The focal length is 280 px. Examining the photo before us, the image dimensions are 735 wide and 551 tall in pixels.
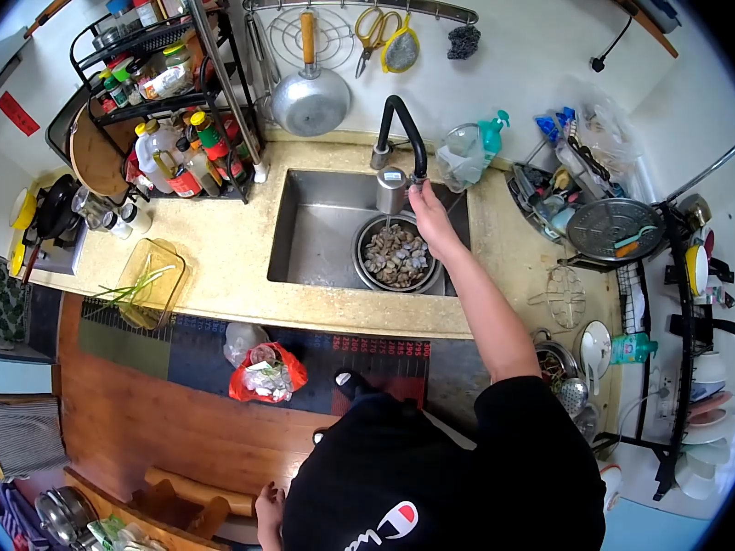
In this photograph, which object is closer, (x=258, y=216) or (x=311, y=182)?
(x=258, y=216)

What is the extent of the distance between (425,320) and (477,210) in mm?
387

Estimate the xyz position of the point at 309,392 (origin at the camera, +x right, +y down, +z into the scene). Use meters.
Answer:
(-0.292, 0.606, 1.355)

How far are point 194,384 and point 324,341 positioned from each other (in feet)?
2.558

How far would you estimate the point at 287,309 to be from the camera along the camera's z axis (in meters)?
0.681

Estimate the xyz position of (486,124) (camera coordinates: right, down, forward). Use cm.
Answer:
(32.4, -40.1, 63.1)

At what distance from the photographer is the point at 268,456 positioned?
1.229 meters

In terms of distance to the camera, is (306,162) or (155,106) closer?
(155,106)

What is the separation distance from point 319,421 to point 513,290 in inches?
43.94

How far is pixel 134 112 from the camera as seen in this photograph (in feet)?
1.380

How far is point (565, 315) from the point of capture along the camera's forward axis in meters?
0.687

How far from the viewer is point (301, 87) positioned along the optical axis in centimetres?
52.4

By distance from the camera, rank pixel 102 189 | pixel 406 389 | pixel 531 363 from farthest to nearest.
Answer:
1. pixel 406 389
2. pixel 102 189
3. pixel 531 363

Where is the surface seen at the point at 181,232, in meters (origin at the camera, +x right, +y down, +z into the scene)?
(-0.551, -0.133, 0.703)

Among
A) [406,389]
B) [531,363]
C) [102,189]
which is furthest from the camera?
[406,389]

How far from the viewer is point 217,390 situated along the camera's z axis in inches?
50.14

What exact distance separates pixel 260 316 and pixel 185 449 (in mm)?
1221

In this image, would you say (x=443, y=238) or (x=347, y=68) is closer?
(x=443, y=238)

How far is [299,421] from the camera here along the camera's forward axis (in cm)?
129.3

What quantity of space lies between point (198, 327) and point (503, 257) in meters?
1.494

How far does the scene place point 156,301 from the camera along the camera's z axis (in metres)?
0.644

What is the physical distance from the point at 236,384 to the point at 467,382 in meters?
0.867

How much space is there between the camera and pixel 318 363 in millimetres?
1437
